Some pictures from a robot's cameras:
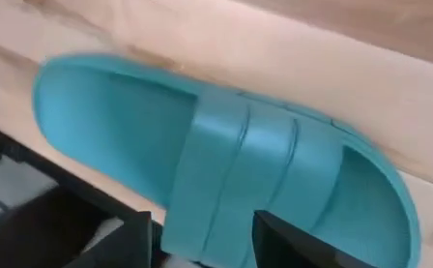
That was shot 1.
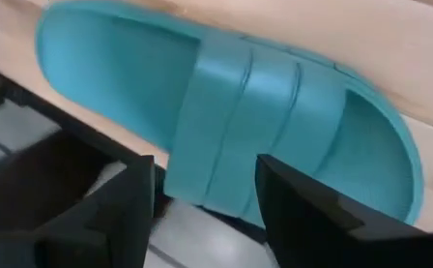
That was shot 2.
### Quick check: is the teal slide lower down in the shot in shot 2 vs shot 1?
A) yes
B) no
B) no

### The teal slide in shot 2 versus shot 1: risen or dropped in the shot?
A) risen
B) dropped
A) risen

